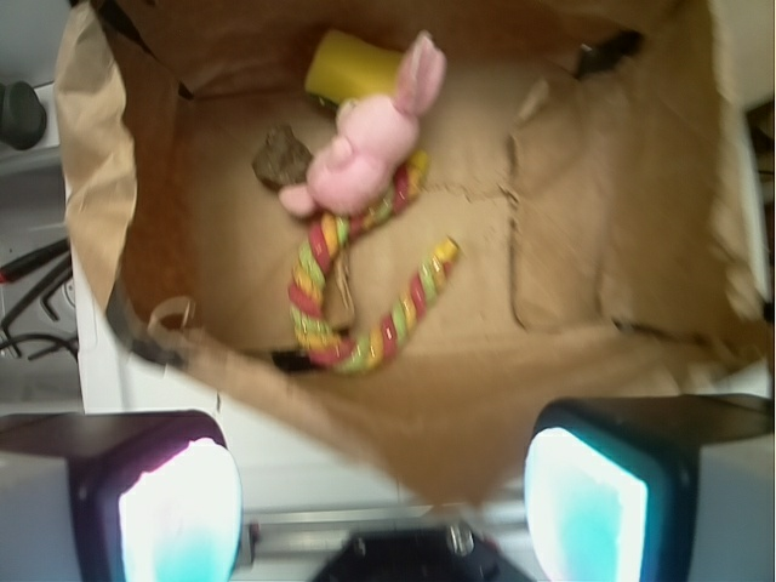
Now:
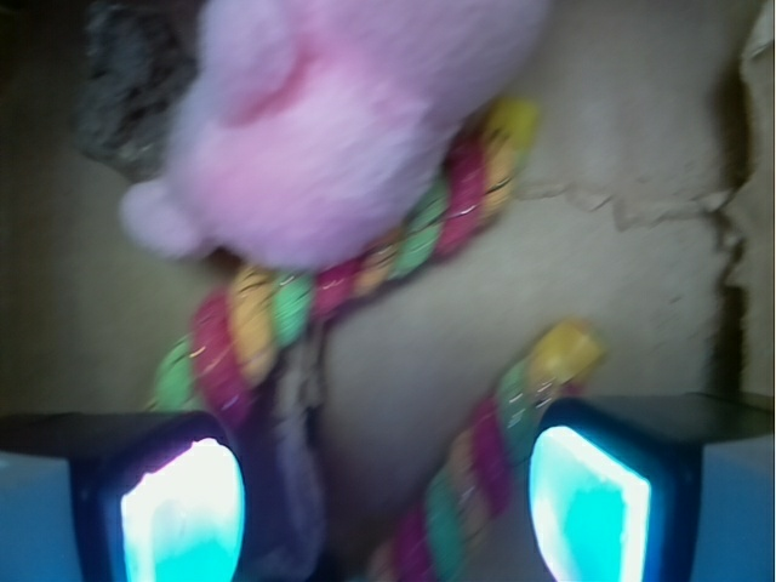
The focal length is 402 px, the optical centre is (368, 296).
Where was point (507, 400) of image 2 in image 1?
[423, 272]
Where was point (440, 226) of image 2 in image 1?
[393, 203]
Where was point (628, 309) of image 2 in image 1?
[471, 233]
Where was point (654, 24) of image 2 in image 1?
[486, 109]
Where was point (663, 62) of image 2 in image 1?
[489, 127]
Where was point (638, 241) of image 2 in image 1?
[475, 206]
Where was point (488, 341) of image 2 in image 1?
[415, 248]
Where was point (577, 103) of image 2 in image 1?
[449, 150]
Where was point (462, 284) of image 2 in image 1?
[404, 226]
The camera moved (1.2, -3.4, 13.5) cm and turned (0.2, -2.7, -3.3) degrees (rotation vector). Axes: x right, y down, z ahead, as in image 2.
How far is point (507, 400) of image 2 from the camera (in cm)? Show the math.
Same point in image 1: (423, 272)
Lens distortion: small
With the camera's turn undone = (423, 272) rotated by (-0.2, 2.7, 3.3) degrees = (444, 277)
Shift in y = 277 - 400 = -123 px
Pixels from centre = 277 - 296 = -19 px
Depth = (focal length * move down - pixels from centre * move ahead) / shift = (402 * (-3.4) - (-19) * 13.5) / (-123) = (-1366.8 - (-256.5)) / (-123) = -1110.3 / (-123) = 9.0 cm
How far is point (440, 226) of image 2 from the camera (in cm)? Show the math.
Same point in image 1: (393, 203)
Lens distortion: small
With the camera's turn undone = (393, 203) rotated by (-0.2, 2.7, 3.3) degrees = (417, 206)
Shift in x = 417 - 440 = -23 px
Pixels from centre = 417 - 368 = 49 px
Depth = (focal length * move right - pixels from centre * move ahead) / shift = (402 * 1.2 - 49 * 13.5) / (-23) = (482.4 - 661.5) / (-23) = -179.1 / (-23) = 7.8 cm
